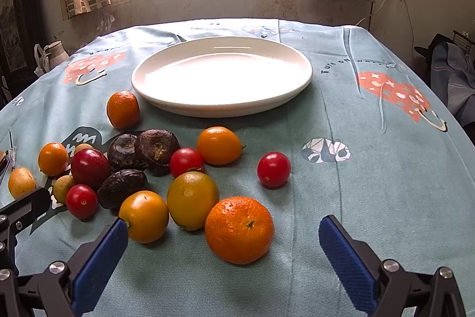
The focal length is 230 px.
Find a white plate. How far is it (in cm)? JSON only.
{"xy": [216, 75], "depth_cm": 33.4}
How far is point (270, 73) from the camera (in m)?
0.33
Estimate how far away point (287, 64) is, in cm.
33.5
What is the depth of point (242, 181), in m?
0.19
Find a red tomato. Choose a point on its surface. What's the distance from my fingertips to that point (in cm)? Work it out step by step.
Where the fingertips would meet: at (226, 216), depth ≈ 12.9 cm
Red tomato: at (274, 167), depth ≈ 17.7 cm
Forward = object depth - fingertip depth = 17.7 - 12.9 = 4.8 cm
Right of the fingertips ≈ 3.8 cm
Down from the fingertips ≈ -2.5 cm
Distance = sqrt(forward^2 + right^2 + down^2) = sqrt(4.8^2 + 3.8^2 + (-2.5)^2) = 6.6 cm
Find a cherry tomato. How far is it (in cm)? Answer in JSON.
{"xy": [82, 199], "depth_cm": 16.2}
